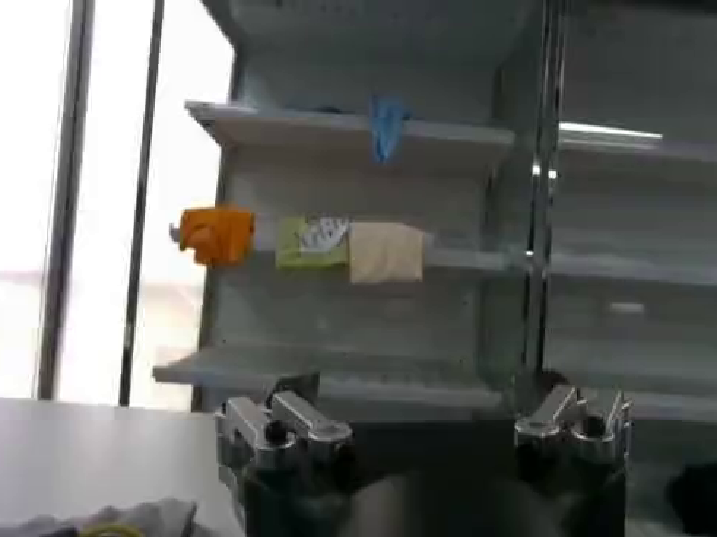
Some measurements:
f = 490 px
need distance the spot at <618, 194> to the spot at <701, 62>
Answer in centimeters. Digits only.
46.1
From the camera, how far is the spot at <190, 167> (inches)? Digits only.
75.1
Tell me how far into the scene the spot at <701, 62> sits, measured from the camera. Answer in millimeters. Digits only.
1399
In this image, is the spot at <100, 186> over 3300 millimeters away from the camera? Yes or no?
no
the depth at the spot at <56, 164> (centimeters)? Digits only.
199.5
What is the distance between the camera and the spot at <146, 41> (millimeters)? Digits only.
1963
